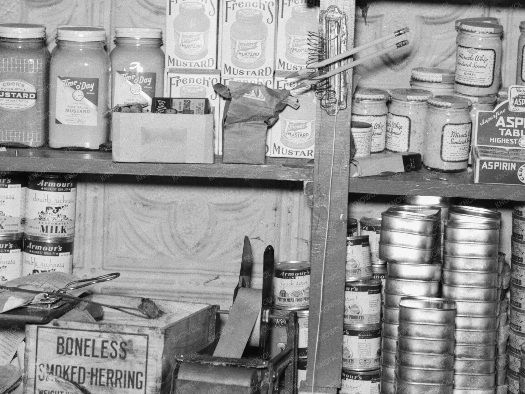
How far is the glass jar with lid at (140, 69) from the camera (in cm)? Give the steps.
Edge pixels: (136, 27), (136, 111)
Real span ~ 17.0 cm
Span in pixels = 111 - 27 = 84 px
Focal length ~ 1280 px
Distance from the camera = focal length * real span / span in pixels = 1280 * 17.0 / 84 = 259.0 cm
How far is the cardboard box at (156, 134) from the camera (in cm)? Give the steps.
Edge pixels: (111, 136), (214, 138)
Real span ~ 20.3 cm
Span in pixels = sqrt((214 - 111)**2 + (138 - 136)**2) = 103 px
Distance from the camera = focal length * real span / span in pixels = 1280 * 20.3 / 103 = 252.3 cm
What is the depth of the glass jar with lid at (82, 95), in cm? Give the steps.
Edge pixels: (80, 26), (77, 148)
Real span ~ 24.5 cm
Span in pixels = sqrt((80 - 77)**2 + (148 - 26)**2) = 122 px
Distance from the camera = focal length * real span / span in pixels = 1280 * 24.5 / 122 = 257.0 cm
